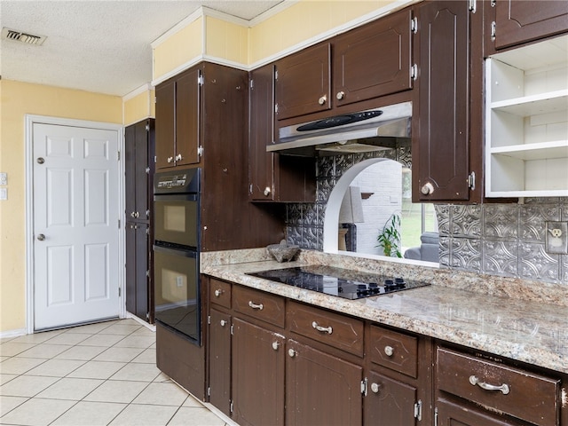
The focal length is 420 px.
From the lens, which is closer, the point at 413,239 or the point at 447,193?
the point at 447,193

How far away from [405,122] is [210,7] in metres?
1.54

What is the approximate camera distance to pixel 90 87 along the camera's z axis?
4.40 m

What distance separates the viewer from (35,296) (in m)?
4.25

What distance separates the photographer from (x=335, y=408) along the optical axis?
5.85ft

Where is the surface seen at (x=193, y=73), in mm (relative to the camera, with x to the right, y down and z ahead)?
(-597, -918, 2736)

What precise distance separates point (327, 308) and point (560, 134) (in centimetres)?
119

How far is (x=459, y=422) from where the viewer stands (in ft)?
4.43

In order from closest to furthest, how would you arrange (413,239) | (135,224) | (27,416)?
(27,416)
(135,224)
(413,239)

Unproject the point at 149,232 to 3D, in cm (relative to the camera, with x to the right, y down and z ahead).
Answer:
(-137, 19, 425)

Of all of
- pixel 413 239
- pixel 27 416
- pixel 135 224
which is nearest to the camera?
pixel 27 416

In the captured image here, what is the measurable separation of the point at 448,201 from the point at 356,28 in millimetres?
1022

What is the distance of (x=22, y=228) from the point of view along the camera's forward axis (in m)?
4.18

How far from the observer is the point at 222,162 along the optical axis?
272cm

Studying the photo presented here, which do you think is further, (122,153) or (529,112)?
(122,153)

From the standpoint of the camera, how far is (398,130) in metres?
1.87

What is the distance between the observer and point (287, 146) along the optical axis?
239cm

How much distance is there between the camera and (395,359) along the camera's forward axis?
1.54 meters

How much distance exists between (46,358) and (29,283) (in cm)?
97

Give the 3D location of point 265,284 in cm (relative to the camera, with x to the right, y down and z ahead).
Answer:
(-9, 37, 213)

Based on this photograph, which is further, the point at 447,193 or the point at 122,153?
the point at 122,153

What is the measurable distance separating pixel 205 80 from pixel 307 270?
1361mm

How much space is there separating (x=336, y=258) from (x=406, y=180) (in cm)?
348
